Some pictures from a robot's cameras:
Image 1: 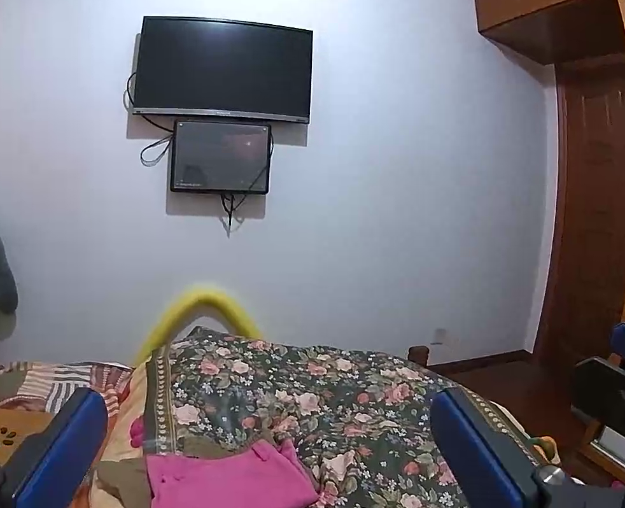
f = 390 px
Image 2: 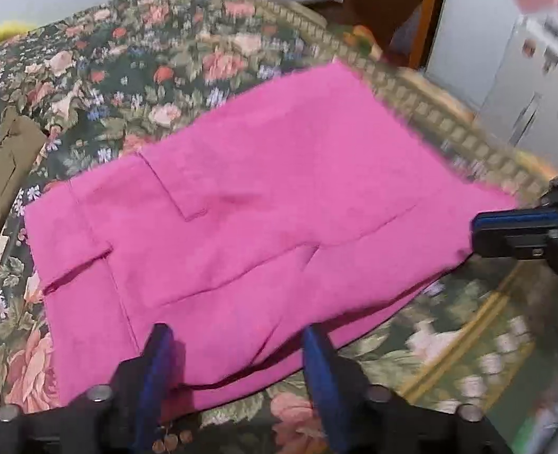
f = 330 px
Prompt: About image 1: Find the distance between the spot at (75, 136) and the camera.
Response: 135cm

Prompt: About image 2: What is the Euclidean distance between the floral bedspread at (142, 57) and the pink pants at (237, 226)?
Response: 32cm

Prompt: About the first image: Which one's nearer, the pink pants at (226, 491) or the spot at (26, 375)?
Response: The pink pants at (226, 491)

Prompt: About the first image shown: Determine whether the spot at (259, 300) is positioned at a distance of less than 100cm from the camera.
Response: Nope

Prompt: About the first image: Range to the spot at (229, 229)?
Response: 164cm

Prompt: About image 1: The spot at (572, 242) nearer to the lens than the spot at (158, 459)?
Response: Nope

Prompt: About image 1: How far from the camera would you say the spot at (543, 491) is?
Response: 7cm

